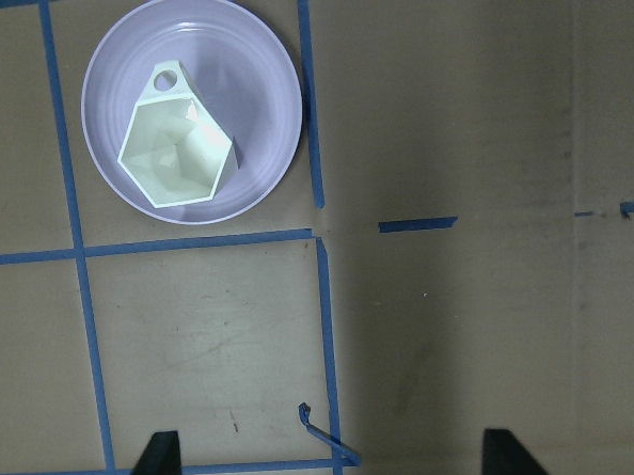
Prompt: in gripper-cam coordinates, is the whole plate at [272, 107] an up move or a down move? Answer in a sentence.
Response: Move the hand up.

Prompt: Is the whole plate at [272, 107] left or right of the robot hand? Tell me briefly.
Response: Left, judging by the image.

Prompt: Moving forward 7in along where it's aimed, does the hand stay short of the whole plate at [272, 107]?
Response: yes

